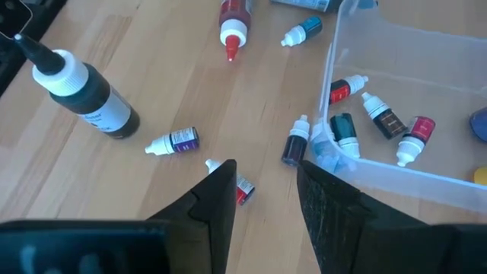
Q: Moving straight from the camera at a steady speed, which of the small teal bottle at (x=308, y=29) or the white cap at (x=65, y=83) would be reached sooner?
A: the white cap
Q: If someone wrongly assumed the small red bottle at (x=236, y=29) and the white cap at (x=65, y=83) were equally far from the camera, would they underestimate or overestimate how big the small red bottle at (x=236, y=29) is compared with the white cap at (x=65, y=83)?
A: underestimate
Q: Does the white cap at (x=65, y=83) come before or after the image centre in a right-to-left scan?
A: after
Q: Were the white cap at (x=65, y=83) dragged directly away from the gripper, would it drift left or right in this view?
A: left
